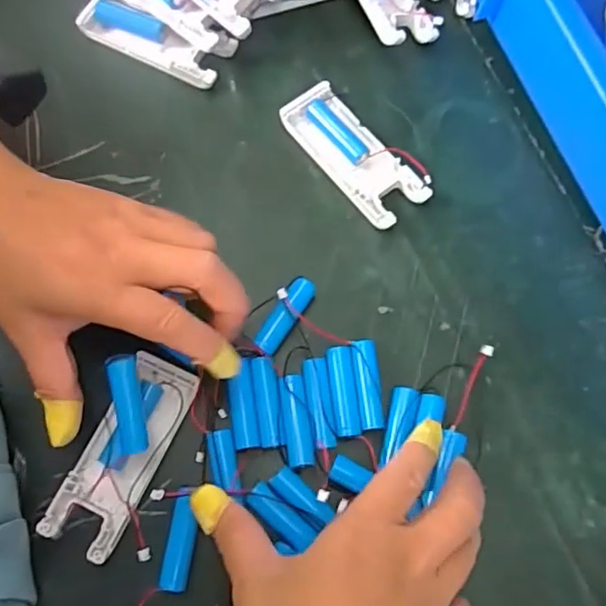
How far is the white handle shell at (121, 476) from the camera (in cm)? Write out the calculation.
Edges: (193, 374), (87, 560)
Real size ≈ 11.6 cm
Size in the image = √((193 - 87)² + (560 - 374)²) = 214 px
Focal length ≈ 560 px
Depth = focal length × real size / size in the image = 560 × 11.6 / 214 = 30.4 cm
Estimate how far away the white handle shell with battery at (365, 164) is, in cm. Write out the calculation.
Edges: (315, 85), (423, 203)
Real size ≈ 10.3 cm
Size in the image = √((423 - 315)² + (203 - 85)²) = 160 px
Depth = focal length × real size / size in the image = 560 × 10.3 / 160 = 36.0 cm
